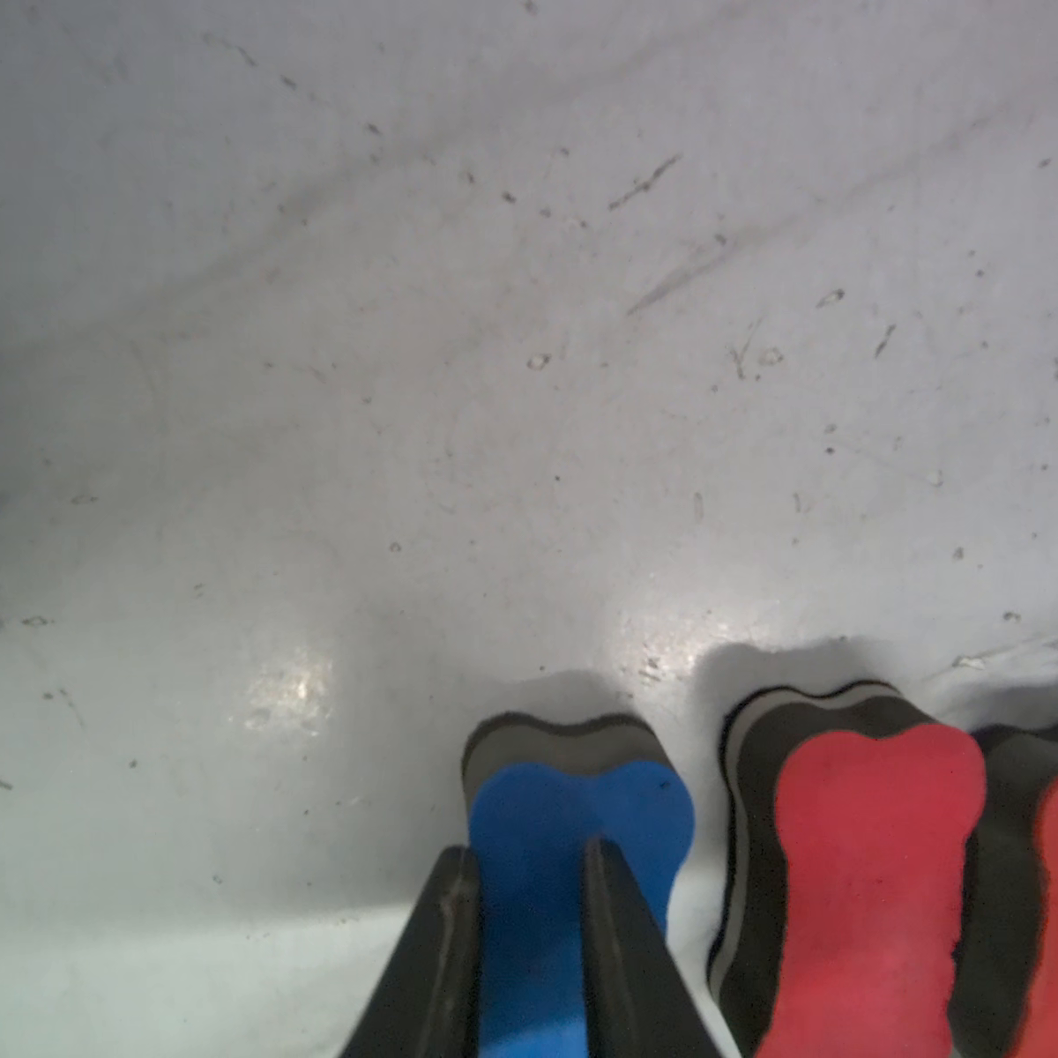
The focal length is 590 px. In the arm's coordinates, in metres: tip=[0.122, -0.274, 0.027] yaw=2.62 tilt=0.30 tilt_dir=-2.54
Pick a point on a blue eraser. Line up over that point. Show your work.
Blue eraser: pixel (562, 805)
Where the gripper would land: (514, 867)
Offset right in the image ≈ 0.006 m
Offset up in the image ≈ 0.015 m
Image right, in the arm's axes = (cos(yaw), sin(yaw)) = (cos(2.62), sin(2.62)) = (-0.867, 0.498)
Image up, in the arm's axes = (-sin(yaw), cos(yaw)) = (-0.498, -0.867)
Move = offset right × image right + offset up × image up = 0.006 × (-0.867, 0.498) + 0.015 × (-0.498, -0.867) = (-0.013, -0.010) m
Target = tip + move = (0.122, -0.274) + (-0.013, -0.010) = (0.109, -0.284) m
Distance to move = √((-0.013)² + (-0.010)²) = 0.016 m
Lined up before moving (within 0.02 m)? 0.016 < 0.02, so yes
